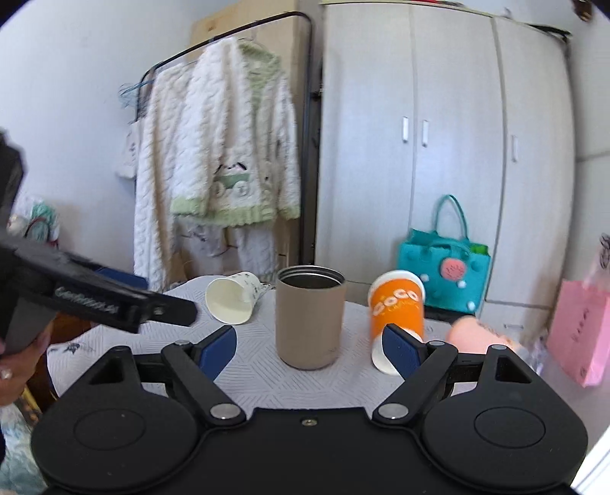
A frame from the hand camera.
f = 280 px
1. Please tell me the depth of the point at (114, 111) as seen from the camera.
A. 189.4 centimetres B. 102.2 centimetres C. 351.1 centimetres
B
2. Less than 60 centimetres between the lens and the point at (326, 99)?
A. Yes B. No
B
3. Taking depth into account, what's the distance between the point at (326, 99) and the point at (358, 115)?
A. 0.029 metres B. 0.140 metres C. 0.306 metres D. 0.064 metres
B
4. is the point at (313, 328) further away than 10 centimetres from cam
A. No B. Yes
B
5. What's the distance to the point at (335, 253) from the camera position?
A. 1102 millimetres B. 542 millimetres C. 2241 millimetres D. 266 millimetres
A
